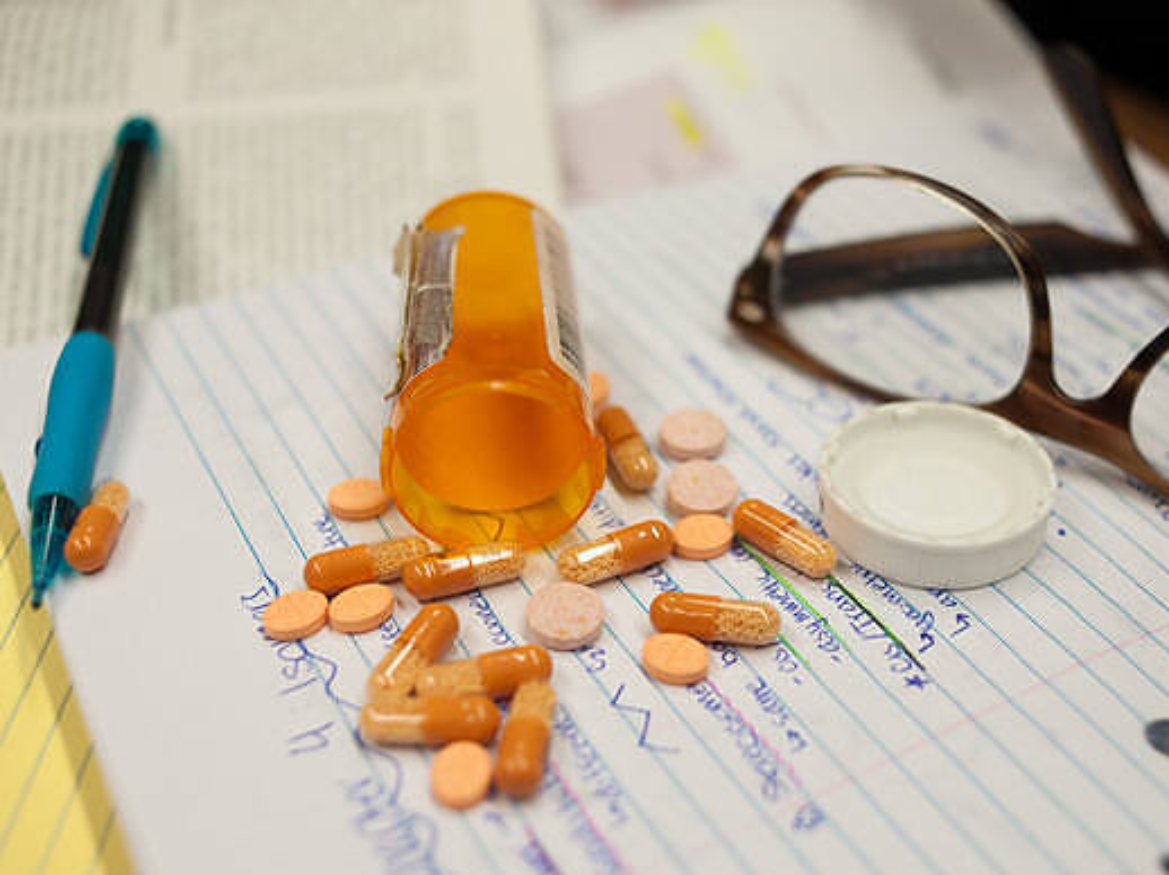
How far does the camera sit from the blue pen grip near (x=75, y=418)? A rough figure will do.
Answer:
about 29 cm
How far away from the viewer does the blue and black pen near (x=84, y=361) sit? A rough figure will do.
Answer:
about 30 cm
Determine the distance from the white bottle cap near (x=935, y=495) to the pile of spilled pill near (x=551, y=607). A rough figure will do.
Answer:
about 6 cm
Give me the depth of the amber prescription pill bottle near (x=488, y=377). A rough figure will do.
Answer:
about 27 cm
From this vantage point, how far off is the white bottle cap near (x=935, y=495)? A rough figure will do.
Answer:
about 29 cm
